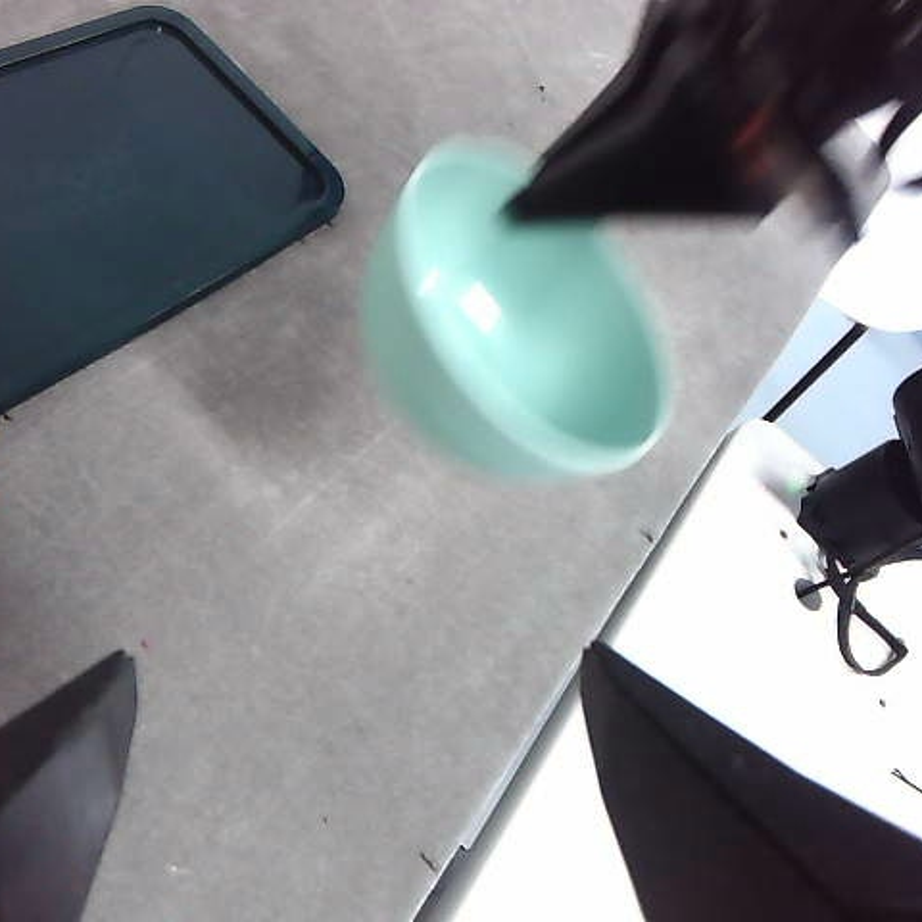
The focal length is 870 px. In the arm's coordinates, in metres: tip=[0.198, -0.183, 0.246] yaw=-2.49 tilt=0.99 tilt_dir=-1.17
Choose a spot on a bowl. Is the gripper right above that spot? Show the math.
Bowl: pixel (511, 340)
Going straight down, the gripper lands at: (142, 893)
Gap right in the image ≈ 0.110 m
Gap up in the image ≈ 0.195 m
Image right, in the arm's axes = (cos(yaw), sin(yaw)) = (cos(-2.49), sin(-2.49)) = (-0.795, -0.606)
Image up, in the arm's axes = (-sin(yaw), cos(yaw)) = (0.606, -0.795)
Move = gap right * image right + gap up * image up = 0.110 * (-0.795, -0.606) + 0.195 * (0.606, -0.795) = (0.031, -0.222) m
Goal = tip + move = (0.198, -0.183) + (0.031, -0.222) = (0.229, -0.405) m
Distance to move = sqrt(0.031^2 + (-0.222)^2) = 0.224 m
Lined up (within 0.02 m)? 0.224 >= 0.02, so no
